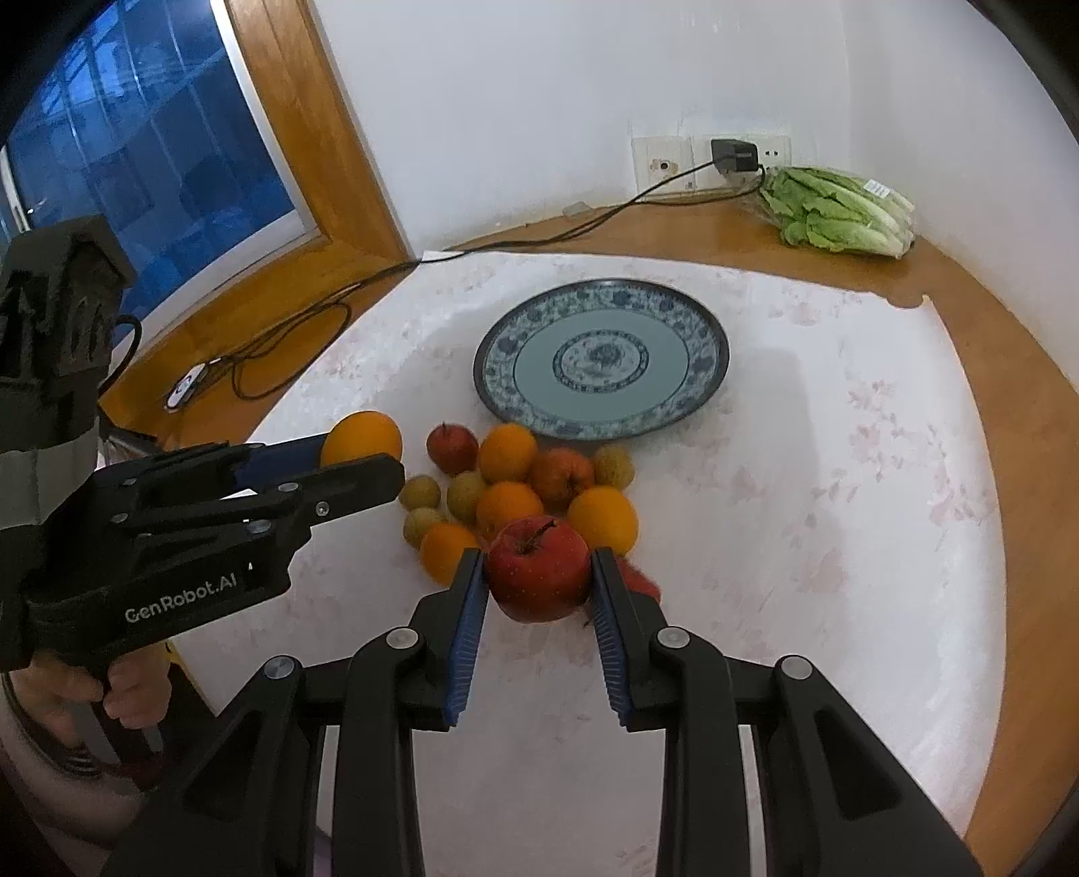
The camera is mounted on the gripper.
<question>Ranked by vertical place in the image, with rank 1 nearest the top edge, which of the red apple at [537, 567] or the socket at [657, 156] has the lower-numbered rank?</question>
<answer>The socket</answer>
<question>If they were matching objects, which would take up fewer pixels in this wrist-camera shot, the red apple or the socket?</question>
<answer>The socket</answer>
<question>To set a cup at the far left of the pair in the image, next to which object should it go, the red apple or the plugged charger?</question>
<answer>The red apple</answer>
<question>If this photo were converted to a disparity image with closer points shown lighter, which would be lighter, the red apple or the socket?</question>
<answer>The red apple</answer>
<question>From the camera's view, to catch the red apple before it topples sideways into the plugged charger, put the support on its left or right side?</question>
<answer>Right</answer>
